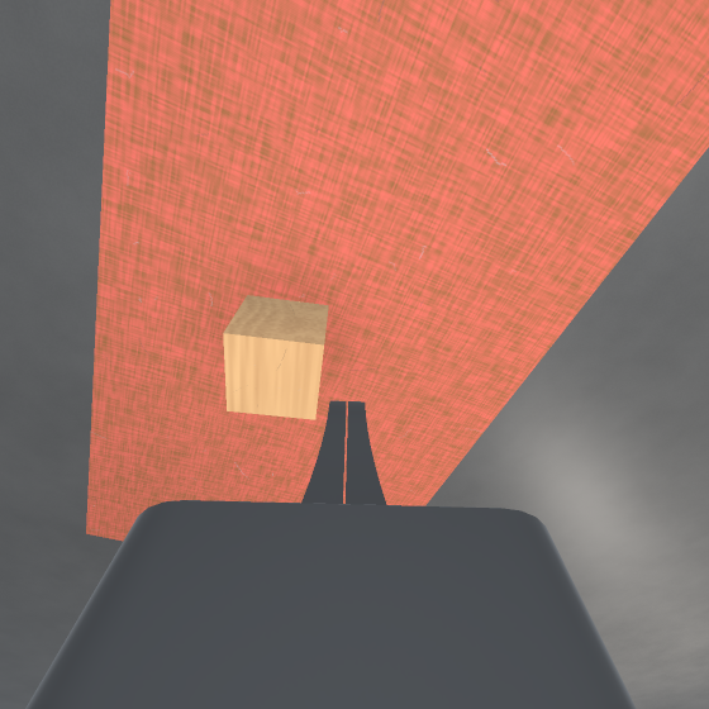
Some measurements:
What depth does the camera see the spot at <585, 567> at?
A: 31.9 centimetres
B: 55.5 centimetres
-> A
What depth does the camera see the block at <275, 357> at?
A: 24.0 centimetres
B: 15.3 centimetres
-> B
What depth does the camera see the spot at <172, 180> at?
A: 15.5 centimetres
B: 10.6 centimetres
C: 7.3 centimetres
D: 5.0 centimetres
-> A
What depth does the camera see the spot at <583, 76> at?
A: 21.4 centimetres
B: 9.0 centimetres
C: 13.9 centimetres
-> C
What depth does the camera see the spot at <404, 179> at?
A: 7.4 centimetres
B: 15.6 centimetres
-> B
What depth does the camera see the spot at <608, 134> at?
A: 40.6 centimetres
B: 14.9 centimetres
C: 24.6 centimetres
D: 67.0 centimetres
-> B
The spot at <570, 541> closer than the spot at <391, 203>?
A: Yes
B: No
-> B
